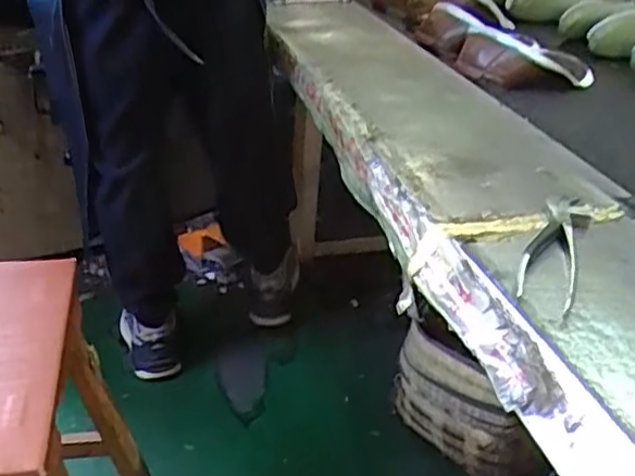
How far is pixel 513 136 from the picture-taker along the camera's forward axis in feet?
2.804

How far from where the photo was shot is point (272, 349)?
1503 mm

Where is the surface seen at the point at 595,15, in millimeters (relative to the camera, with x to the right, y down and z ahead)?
(518, -416, 1353)

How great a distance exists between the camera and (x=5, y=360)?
2.468 feet

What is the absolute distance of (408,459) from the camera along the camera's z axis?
1346 mm

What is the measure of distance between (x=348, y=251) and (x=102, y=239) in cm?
58.0

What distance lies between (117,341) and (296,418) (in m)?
0.432

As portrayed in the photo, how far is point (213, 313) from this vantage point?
4.981 ft

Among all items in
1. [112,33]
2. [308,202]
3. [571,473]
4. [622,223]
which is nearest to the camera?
[571,473]

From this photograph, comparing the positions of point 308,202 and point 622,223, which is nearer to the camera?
point 622,223

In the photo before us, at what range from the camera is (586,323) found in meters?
0.566

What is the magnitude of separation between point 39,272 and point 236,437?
60.0cm

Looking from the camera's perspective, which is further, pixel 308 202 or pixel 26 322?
pixel 308 202

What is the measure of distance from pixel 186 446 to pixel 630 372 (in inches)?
38.17

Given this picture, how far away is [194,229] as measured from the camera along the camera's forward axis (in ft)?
5.539

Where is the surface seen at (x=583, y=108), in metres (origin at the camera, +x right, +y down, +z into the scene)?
(0.417, -0.204, 1.137)

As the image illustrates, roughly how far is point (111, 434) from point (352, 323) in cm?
73.1

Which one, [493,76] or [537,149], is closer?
[537,149]

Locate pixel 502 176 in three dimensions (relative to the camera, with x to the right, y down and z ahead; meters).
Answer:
(0.205, -0.068, 0.797)

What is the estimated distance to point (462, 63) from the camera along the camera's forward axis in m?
1.212

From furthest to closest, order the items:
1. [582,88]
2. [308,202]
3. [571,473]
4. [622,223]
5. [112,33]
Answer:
[308,202]
[582,88]
[112,33]
[622,223]
[571,473]

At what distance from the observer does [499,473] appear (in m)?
1.259

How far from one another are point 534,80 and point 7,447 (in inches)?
37.20
